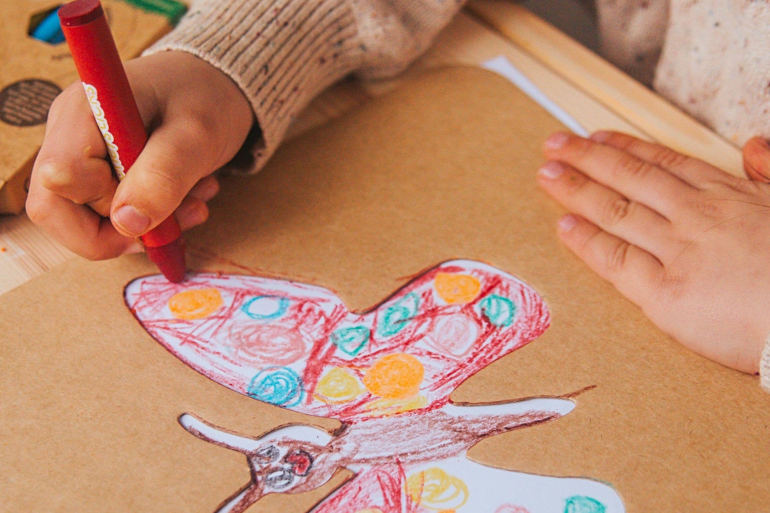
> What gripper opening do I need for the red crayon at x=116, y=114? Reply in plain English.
The physical width of the red crayon at x=116, y=114 comes out to 1.3 cm.
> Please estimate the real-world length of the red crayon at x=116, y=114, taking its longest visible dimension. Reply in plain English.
The physical length of the red crayon at x=116, y=114 comes to roughly 9.3 cm.
